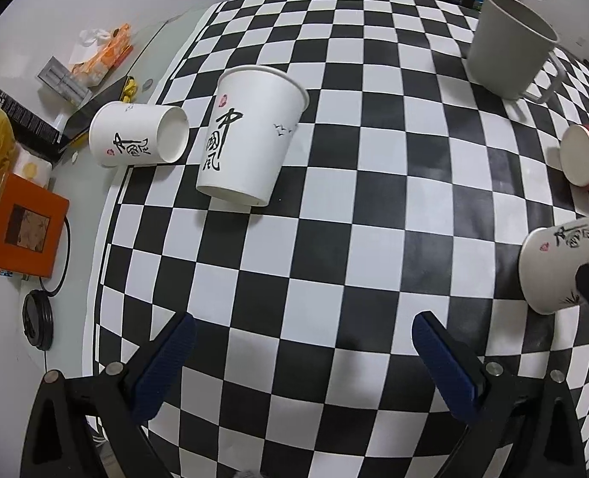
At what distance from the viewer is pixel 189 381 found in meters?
0.18

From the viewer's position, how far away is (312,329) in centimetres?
17.2

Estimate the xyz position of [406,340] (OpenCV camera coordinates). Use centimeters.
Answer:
(7.6, 6.9, 15.8)

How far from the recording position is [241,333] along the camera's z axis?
0.592 ft

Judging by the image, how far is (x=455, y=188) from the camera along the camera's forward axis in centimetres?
17.4

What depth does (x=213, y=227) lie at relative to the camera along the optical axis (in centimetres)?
20.4

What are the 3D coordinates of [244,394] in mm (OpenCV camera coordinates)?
(-38, 116, 169)

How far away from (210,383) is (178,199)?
157 millimetres

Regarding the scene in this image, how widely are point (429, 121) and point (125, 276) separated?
1.021 feet

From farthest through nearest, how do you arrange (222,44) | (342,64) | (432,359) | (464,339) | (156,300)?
1. (222,44)
2. (342,64)
3. (156,300)
4. (464,339)
5. (432,359)

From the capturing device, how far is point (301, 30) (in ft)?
0.81

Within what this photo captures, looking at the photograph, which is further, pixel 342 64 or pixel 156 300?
pixel 342 64

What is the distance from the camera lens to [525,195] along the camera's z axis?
15.9 cm

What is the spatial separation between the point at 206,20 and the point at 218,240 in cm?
38.1

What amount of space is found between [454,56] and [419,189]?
19.0 cm

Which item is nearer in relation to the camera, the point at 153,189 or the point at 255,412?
the point at 255,412

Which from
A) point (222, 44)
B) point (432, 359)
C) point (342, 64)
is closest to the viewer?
point (432, 359)

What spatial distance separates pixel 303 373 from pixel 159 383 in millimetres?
115

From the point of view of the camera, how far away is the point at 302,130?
20.9 centimetres

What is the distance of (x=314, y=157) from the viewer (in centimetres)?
20.1

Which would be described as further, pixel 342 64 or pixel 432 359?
pixel 342 64

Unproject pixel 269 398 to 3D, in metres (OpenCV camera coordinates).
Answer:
(-0.019, 0.116, 0.166)

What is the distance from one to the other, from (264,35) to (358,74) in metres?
0.15
